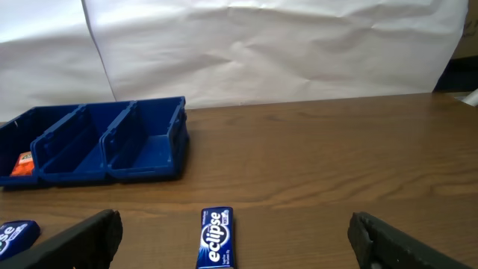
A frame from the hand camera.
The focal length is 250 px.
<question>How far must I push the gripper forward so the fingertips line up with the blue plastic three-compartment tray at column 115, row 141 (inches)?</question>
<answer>About 9.7 in, forward only.</answer>
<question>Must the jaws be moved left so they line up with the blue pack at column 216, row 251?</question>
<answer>Yes.</answer>
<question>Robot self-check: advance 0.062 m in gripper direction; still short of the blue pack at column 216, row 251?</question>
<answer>Yes.</answer>
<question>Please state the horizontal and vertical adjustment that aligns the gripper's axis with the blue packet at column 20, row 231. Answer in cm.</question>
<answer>The alignment correction needed for the blue packet at column 20, row 231 in the gripper's own frame is 25.6 cm left and 15.8 cm down.</answer>
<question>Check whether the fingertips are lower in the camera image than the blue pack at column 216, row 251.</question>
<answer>No.</answer>
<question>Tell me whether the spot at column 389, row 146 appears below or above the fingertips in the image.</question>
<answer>In the image, the spot at column 389, row 146 is above the fingertips.</answer>
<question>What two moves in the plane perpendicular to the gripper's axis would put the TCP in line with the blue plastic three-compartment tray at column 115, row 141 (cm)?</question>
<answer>Move the gripper 19.2 cm left and 10.9 cm down.</answer>
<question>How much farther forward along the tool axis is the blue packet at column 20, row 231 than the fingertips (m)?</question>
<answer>Approximately 0.120 m.</answer>
